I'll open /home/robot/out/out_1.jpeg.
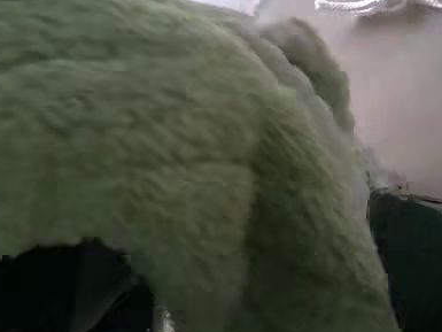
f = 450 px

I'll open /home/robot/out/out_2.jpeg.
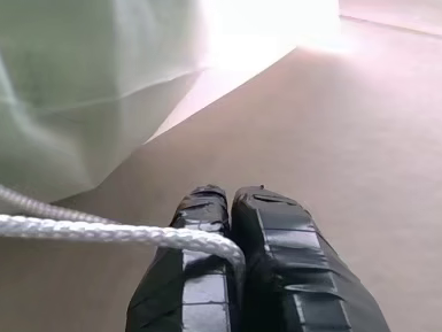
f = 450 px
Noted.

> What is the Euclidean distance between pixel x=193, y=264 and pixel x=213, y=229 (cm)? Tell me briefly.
Close to 1.1 cm.
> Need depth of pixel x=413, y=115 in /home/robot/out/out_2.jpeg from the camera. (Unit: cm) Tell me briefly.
Maybe 22.0 cm.
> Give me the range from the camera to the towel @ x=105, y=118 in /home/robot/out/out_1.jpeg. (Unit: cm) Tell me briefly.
Its depth is about 5.4 cm.
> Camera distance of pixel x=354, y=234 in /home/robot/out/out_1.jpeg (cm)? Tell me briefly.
I'd say 6.4 cm.
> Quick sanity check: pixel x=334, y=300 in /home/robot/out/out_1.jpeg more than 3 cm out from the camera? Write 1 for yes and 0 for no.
1
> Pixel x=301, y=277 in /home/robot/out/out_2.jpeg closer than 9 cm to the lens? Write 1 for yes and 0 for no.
1
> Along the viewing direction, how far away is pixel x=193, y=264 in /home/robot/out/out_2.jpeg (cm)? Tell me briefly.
Roughly 6.5 cm.
